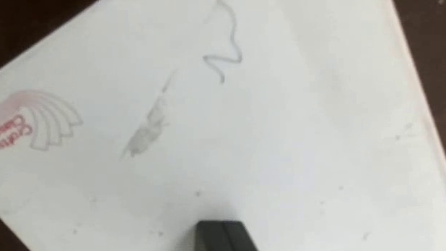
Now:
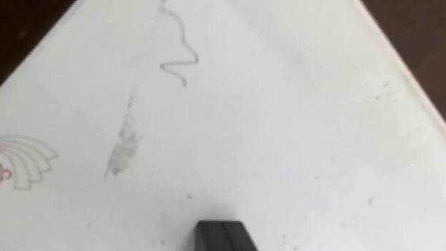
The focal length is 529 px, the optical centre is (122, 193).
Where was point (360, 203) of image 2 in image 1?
[354, 237]
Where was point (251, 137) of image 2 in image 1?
[271, 147]
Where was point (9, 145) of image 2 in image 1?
[36, 101]
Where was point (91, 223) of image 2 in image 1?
[95, 196]
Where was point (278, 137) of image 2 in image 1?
[295, 154]
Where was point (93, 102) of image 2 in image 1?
[129, 75]
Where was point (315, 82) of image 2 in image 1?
[344, 108]
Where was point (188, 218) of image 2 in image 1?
[191, 214]
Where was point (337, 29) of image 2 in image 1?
[377, 62]
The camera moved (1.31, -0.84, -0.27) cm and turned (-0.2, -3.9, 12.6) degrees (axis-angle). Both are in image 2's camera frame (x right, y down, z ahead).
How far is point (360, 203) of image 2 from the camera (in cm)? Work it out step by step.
Same point in image 1: (354, 237)
Lens distortion: small
With the camera's turn undone = (354, 237) rotated by (0.2, 3.9, -12.6) degrees = (402, 179)
Disparity in x = 402 - 360 = 42 px
Pixels from centre = 402 - 122 = 280 px
Depth = (focal length · move right - pixels from centre · move ahead) / disparity = (529 · 1.31 - 280 · (-0.27)) / 42 = (692.99 - (-75.6)) / 42 = 768.59 / 42 = 18.3 cm
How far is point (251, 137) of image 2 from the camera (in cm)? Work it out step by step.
Same point in image 1: (271, 147)
Lens distortion: small
With the camera's turn undone = (271, 147) rotated by (0.2, 3.9, -12.6) degrees = (296, 108)
Disparity in x = 296 - 251 = 45 px
Pixels from centre = 296 - 122 = 174 px
Depth = (focal length · move right - pixels from centre · move ahead) / disparity = (529 · 1.31 - 174 · (-0.27)) / 45 = (692.99 - (-46.98)) / 45 = 739.97 / 45 = 16.4 cm
